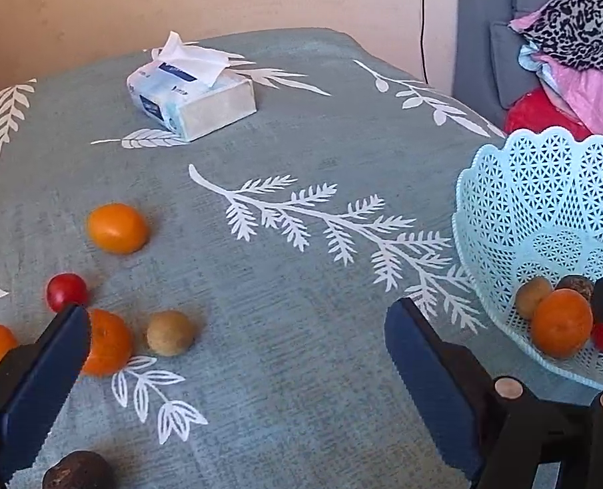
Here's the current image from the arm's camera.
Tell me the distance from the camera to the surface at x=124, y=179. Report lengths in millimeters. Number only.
341
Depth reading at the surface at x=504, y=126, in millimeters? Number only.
1388
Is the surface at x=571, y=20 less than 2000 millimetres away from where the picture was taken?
Yes.
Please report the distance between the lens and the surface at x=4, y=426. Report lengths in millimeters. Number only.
59
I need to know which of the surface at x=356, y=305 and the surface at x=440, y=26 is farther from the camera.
surface at x=440, y=26
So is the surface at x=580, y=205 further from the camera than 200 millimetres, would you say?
Yes.
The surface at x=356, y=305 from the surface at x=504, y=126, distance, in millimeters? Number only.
1437
